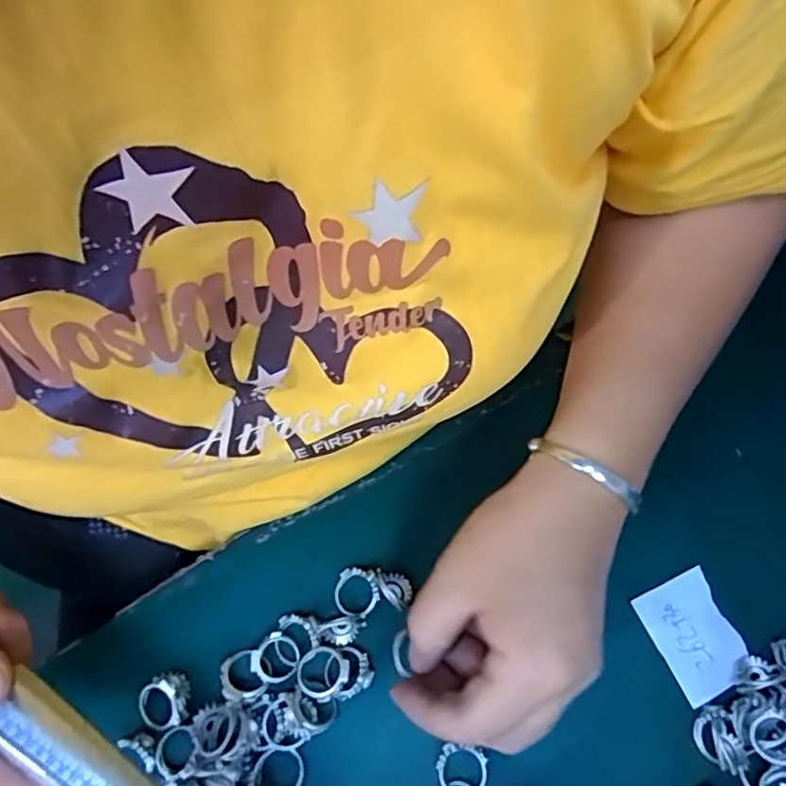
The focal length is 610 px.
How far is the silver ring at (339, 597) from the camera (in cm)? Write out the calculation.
Edge pixels: (361, 567), (361, 618)
Physical size ≈ 2.5 cm
Apparent size = 618 - 567 = 51 px
Depth = focal length * physical size / apparent size = 610 * 2.5 / 51 = 29.9 cm
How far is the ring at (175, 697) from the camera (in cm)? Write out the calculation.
Edge pixels: (164, 672), (164, 730)
Physical size ≈ 2.6 cm
Apparent size = 730 - 672 = 58 px
Depth = focal length * physical size / apparent size = 610 * 2.6 / 58 = 27.3 cm
